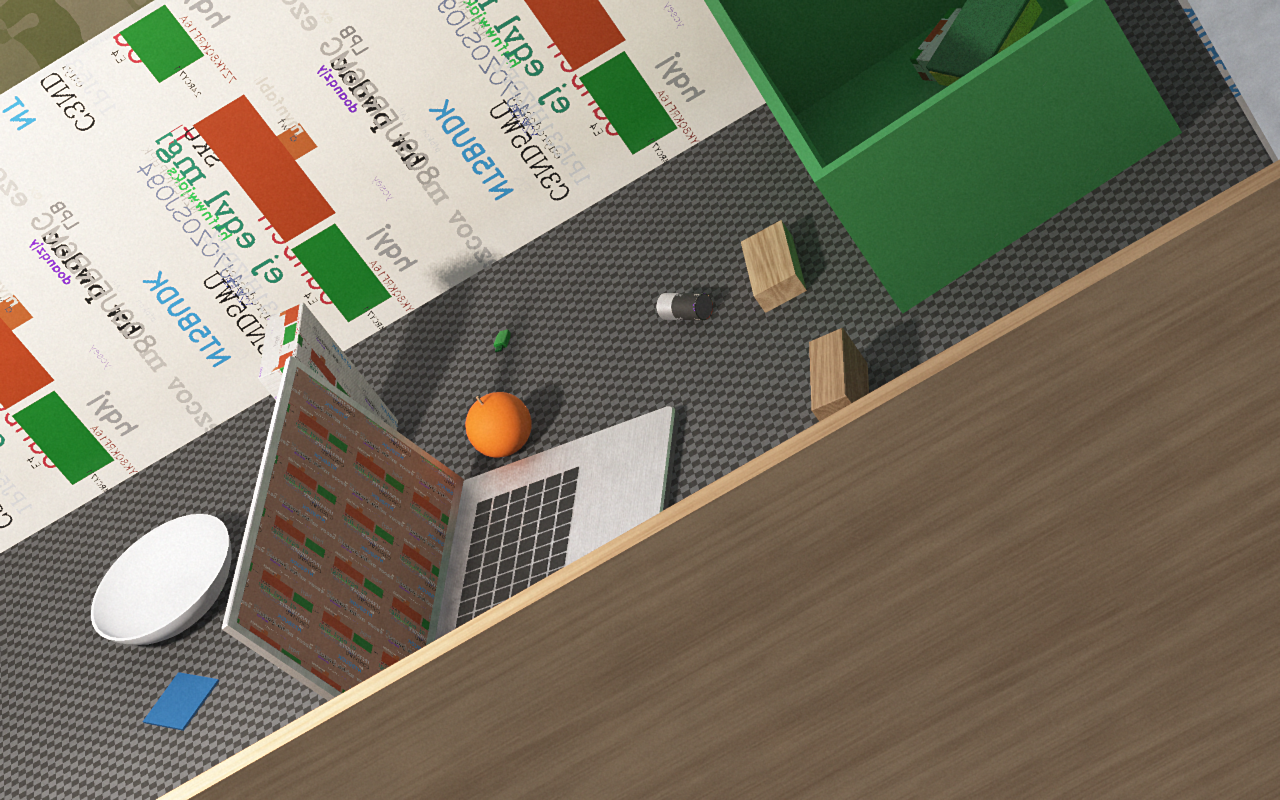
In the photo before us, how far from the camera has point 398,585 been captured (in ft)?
11.168

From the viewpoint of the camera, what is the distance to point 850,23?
12.077 ft

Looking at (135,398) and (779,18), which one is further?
(135,398)

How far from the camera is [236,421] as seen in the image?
3.870 meters

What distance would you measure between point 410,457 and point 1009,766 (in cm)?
77.2

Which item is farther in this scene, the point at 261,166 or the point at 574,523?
the point at 261,166

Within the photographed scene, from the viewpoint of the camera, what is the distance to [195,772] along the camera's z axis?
347.1 centimetres

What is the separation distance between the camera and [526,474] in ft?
11.514

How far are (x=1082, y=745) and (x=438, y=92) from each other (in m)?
1.115

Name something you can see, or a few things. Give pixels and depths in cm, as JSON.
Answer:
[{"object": "laptop", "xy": [414, 531], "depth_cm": 346.2}, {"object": "battery", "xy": [684, 306], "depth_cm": 355.0}]

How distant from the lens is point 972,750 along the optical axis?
2.974m

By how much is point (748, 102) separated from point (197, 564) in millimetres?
731

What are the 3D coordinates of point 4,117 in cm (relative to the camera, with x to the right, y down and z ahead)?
(-62.9, -27.9, 369.7)

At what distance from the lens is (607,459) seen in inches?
136.17

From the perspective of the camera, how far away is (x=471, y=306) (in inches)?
149.23

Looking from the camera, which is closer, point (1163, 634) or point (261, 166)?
point (1163, 634)

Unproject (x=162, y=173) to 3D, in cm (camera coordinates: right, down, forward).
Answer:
(-48.0, -22.8, 376.0)

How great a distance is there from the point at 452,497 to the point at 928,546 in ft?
2.576
